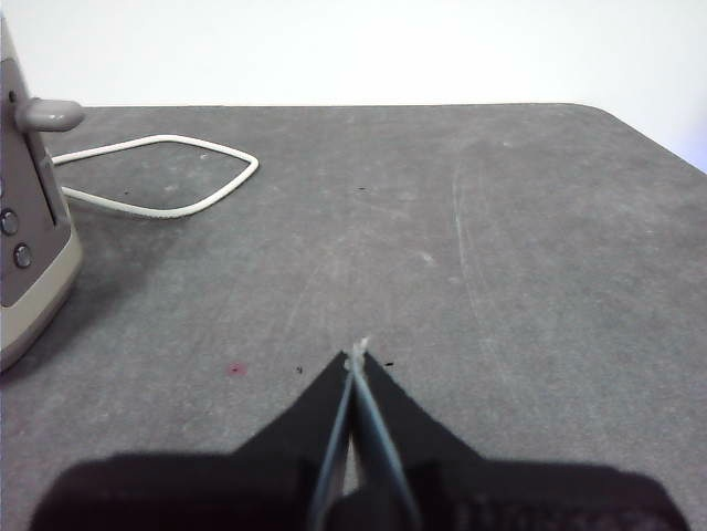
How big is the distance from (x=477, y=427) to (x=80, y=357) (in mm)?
228

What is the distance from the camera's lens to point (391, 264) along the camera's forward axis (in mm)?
381

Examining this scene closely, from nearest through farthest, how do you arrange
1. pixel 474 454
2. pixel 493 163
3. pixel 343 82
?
pixel 474 454, pixel 493 163, pixel 343 82

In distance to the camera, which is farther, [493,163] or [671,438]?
[493,163]

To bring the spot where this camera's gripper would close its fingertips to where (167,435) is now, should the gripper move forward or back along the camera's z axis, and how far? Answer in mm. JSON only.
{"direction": "forward", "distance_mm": 115}

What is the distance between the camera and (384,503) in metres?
0.086

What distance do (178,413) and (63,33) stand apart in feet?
2.036

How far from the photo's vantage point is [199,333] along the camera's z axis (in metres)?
0.312

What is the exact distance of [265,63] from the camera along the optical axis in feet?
2.257

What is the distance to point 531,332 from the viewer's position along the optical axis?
0.318 metres

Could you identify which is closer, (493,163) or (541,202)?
(541,202)

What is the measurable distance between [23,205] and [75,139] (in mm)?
373

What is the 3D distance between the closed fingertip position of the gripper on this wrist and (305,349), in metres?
0.173

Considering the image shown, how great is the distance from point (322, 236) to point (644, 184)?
1.120 feet

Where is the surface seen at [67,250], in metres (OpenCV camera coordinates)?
(-0.185, -0.008, 0.315)

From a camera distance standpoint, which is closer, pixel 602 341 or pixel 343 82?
pixel 602 341

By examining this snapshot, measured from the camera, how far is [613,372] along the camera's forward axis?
0.291m

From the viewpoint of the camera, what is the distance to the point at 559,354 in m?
0.301

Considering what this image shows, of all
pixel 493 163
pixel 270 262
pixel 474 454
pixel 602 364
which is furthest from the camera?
pixel 493 163

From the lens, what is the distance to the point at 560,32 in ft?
2.245

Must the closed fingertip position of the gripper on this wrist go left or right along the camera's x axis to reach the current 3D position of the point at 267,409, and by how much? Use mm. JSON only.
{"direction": "left", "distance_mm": 50}

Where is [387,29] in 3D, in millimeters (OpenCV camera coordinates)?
(33, -315, 671)

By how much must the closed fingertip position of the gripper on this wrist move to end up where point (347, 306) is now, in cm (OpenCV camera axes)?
(-1.0, 0.3, 20.3)

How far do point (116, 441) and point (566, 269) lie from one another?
31.6cm

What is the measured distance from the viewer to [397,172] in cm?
53.0

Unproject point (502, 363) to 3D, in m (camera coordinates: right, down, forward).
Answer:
(0.082, 0.059, 0.294)

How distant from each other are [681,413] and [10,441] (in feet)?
1.123
